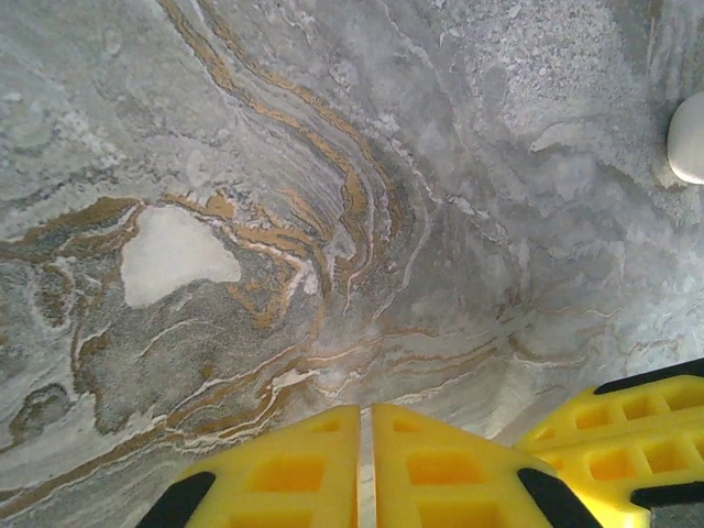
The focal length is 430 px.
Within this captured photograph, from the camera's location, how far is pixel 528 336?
146mm

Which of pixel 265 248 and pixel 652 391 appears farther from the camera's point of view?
pixel 652 391

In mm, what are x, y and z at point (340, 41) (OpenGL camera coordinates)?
(-4, 49, -94)

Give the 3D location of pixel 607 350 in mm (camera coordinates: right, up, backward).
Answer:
(104, -36, -177)

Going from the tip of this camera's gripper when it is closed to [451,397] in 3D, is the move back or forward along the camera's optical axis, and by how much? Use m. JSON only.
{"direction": "forward", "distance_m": 0.035}

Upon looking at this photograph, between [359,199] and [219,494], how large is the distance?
0.067 metres

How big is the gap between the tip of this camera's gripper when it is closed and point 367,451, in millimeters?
6

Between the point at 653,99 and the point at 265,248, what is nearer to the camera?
the point at 265,248

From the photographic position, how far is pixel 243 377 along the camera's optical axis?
0.300 feet

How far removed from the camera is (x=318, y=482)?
70 millimetres

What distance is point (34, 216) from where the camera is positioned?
0.069m

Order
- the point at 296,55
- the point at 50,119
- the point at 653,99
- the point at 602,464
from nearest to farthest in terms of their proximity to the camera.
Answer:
the point at 50,119 < the point at 296,55 < the point at 602,464 < the point at 653,99

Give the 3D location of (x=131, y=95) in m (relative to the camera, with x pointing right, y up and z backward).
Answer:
(-0.039, 0.029, -0.074)

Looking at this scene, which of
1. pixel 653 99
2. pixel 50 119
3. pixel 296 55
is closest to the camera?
pixel 50 119

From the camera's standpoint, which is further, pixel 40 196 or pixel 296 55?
pixel 296 55

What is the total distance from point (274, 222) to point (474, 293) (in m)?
0.066

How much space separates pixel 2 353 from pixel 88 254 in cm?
2.0

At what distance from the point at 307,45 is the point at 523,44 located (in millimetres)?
73

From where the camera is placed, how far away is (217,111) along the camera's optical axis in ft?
0.269

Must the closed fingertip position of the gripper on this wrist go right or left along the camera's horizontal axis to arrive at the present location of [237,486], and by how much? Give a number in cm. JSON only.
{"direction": "left", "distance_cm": 1.8}

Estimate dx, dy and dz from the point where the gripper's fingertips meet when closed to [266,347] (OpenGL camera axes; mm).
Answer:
(-21, 17, -1)

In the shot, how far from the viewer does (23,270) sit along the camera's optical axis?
0.069 metres

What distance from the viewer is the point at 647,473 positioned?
10.0 cm

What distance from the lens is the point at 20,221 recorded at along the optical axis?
6.8 cm

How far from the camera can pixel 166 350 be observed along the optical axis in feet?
0.270

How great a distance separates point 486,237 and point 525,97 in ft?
0.147

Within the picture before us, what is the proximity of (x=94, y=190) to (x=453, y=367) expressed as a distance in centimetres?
10.1
